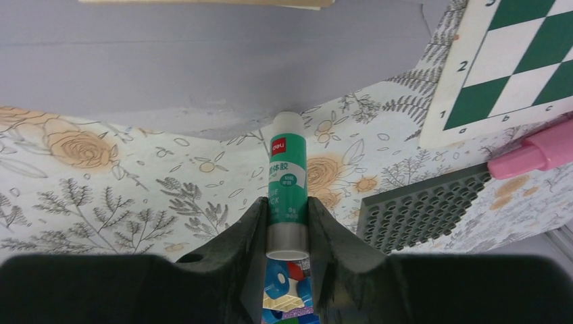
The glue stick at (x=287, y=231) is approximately 2 centimeters in width.
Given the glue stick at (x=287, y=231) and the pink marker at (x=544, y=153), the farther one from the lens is the pink marker.
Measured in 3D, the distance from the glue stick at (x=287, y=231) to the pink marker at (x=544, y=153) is 24 centimeters.
